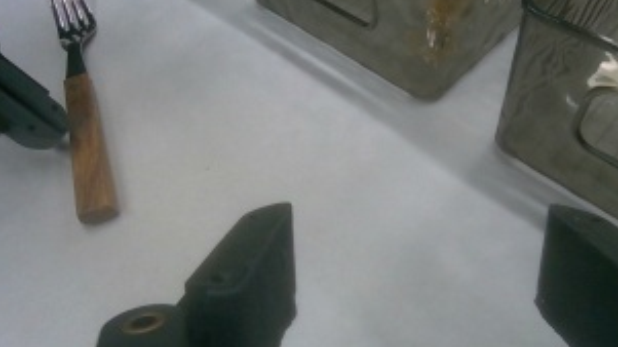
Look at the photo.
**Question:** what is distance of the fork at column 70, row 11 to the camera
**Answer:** Looks like 29.6 centimeters.

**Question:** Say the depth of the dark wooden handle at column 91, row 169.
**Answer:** Somewhere near 21.4 centimeters.

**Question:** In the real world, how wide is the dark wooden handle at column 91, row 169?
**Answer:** 1.5 centimeters or so.

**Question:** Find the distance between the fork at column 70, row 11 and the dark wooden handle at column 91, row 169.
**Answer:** Looks like 15.4 centimeters.

